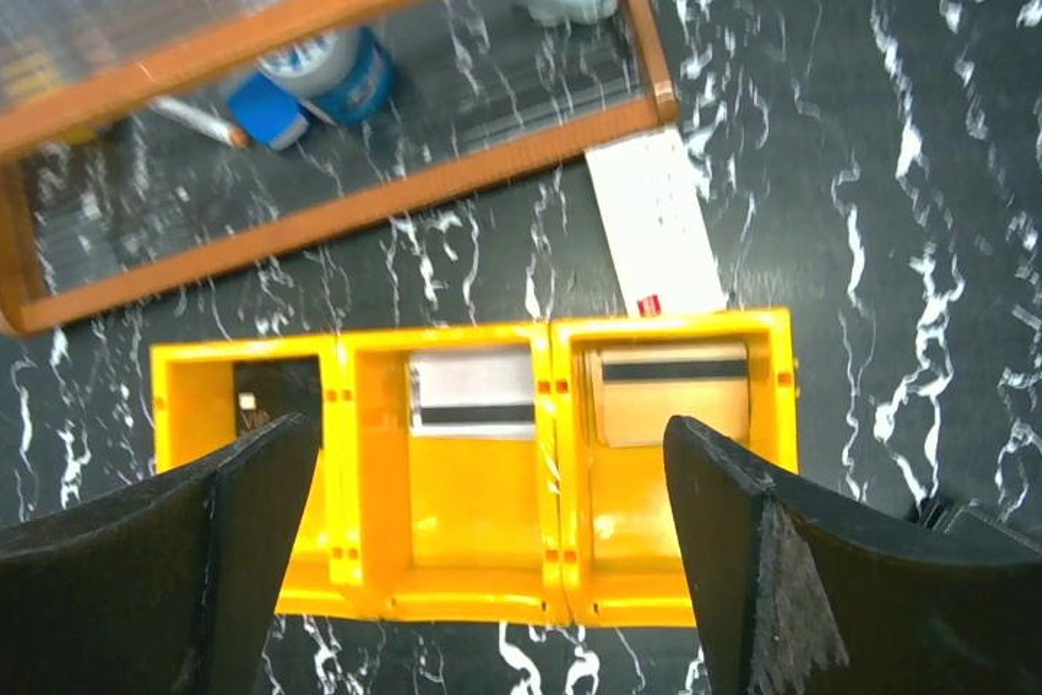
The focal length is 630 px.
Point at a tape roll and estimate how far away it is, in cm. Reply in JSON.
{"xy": [324, 65], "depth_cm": 35.3}
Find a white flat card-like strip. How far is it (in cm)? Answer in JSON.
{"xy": [657, 217], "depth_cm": 36.1}
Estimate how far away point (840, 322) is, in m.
0.376
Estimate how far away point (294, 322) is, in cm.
44.2
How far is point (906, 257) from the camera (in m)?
0.370
